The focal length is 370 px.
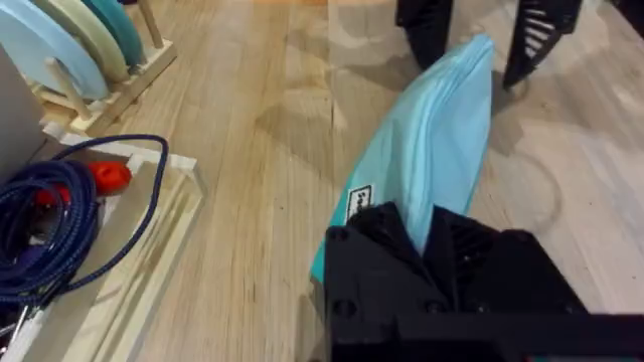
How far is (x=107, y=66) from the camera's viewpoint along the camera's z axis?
0.284 meters

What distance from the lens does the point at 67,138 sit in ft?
0.816

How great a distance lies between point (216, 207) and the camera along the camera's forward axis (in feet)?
0.902

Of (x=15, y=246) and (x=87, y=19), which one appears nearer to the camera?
(x=15, y=246)

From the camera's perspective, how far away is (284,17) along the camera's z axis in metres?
0.421

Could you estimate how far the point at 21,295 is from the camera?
0.611 feet

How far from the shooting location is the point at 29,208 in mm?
230

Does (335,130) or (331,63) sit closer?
(335,130)

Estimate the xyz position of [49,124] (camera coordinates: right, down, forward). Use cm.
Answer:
(-18.0, -4.0, 24.5)

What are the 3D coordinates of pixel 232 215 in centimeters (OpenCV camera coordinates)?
(-6.4, 2.3, 27.2)

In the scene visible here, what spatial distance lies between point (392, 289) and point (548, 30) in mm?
277

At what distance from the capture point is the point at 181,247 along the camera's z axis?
25.2 centimetres

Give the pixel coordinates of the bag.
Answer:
(433, 141)

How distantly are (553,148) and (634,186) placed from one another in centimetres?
6.8

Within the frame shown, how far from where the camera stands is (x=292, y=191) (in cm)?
28.6

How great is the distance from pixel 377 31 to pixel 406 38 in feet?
0.107

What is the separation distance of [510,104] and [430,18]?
12.2 centimetres

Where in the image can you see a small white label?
(358, 205)

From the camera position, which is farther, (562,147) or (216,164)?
(562,147)
